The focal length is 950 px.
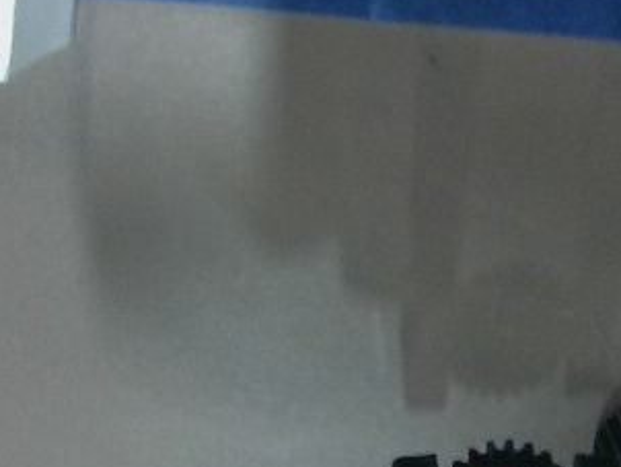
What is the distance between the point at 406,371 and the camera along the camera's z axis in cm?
17.0

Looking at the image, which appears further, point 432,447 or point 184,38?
point 432,447

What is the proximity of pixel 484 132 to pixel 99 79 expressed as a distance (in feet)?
0.197

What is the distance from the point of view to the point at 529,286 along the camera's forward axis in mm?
162

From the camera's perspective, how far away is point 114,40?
0.146m

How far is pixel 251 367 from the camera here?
17.1cm

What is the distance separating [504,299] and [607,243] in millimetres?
20

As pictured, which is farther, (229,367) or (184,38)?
(229,367)

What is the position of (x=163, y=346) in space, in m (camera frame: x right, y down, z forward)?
(-0.025, 0.019, 0.169)

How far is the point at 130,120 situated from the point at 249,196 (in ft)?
0.072

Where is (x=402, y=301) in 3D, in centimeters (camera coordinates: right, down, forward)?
(1.6, 1.2, 16.4)

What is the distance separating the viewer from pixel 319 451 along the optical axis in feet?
0.585

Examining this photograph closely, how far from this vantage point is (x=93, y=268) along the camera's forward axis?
16.3cm

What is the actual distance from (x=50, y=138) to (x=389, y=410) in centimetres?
7.5

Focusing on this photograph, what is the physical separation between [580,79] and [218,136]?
0.058 m

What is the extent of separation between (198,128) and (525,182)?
0.053 m

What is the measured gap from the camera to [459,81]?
0.482 feet

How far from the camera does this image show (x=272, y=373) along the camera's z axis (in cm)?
17.1

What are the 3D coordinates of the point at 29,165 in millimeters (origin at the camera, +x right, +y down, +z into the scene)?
(-43, -11, 156)

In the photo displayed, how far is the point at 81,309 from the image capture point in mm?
166
